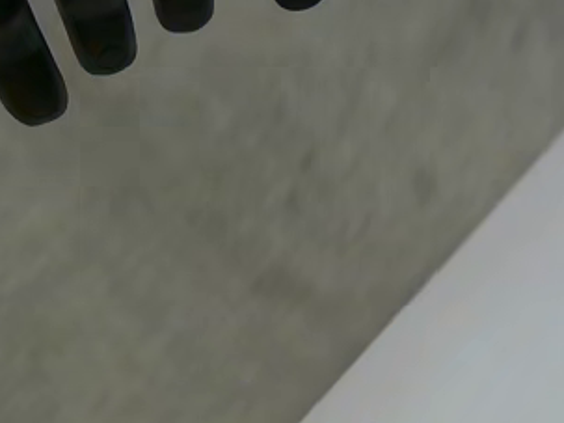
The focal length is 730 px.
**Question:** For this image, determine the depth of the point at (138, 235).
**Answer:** That's 65.3 centimeters.

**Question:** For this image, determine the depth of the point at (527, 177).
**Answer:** That's 74.7 centimeters.

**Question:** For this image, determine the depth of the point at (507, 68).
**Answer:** That's 78.5 centimeters.

